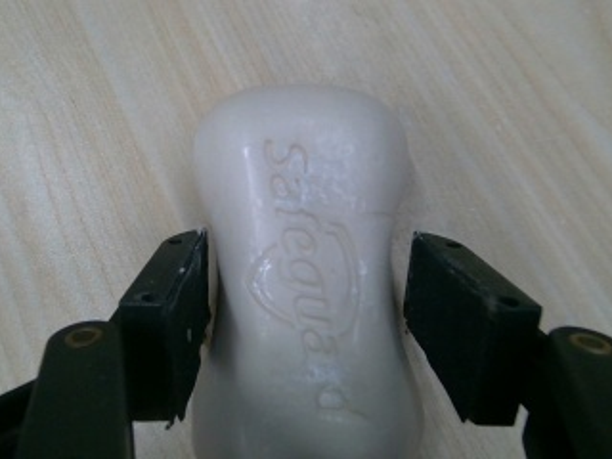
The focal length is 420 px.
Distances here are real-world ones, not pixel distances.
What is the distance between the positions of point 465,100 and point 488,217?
0.036 metres

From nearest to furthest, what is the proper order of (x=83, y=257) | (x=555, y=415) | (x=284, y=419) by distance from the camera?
(x=555, y=415), (x=284, y=419), (x=83, y=257)

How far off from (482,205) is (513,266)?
20 mm

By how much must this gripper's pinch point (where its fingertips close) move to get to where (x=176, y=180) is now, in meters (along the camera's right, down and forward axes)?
(-0.034, -0.020, 0.001)

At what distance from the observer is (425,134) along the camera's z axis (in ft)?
0.414

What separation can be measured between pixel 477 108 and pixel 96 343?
0.396ft

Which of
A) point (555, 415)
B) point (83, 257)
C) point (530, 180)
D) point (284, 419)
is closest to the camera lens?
point (555, 415)

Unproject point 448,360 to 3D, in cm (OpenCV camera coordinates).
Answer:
(2.6, 2.4, 7.9)

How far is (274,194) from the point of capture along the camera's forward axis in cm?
8.7

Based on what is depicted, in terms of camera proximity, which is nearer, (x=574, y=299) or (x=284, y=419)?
(x=284, y=419)

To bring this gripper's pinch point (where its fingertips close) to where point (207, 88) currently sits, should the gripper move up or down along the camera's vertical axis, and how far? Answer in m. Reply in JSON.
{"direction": "up", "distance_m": 0.047}

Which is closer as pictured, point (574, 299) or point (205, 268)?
point (205, 268)

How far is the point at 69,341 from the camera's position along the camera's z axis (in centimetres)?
5.7

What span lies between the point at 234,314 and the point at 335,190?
0.034 m

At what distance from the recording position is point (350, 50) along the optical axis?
126 mm

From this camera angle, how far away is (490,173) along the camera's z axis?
0.128 metres

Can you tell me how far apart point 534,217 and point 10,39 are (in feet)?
0.531

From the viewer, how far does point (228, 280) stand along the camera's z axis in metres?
0.076

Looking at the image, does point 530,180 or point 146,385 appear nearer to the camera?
point 146,385

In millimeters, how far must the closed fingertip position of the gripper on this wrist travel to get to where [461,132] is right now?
61

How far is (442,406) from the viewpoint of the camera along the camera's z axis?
0.384 ft

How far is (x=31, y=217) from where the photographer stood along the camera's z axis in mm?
107

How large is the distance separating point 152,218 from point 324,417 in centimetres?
6.8

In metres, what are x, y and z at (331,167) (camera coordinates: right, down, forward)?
(0.005, -0.013, 0.089)

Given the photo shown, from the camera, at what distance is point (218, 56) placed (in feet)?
0.394

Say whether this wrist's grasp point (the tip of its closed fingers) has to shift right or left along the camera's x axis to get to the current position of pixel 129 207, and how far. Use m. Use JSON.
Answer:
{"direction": "left", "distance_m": 0.047}

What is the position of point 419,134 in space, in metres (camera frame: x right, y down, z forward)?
(0.033, -0.028, 0.126)
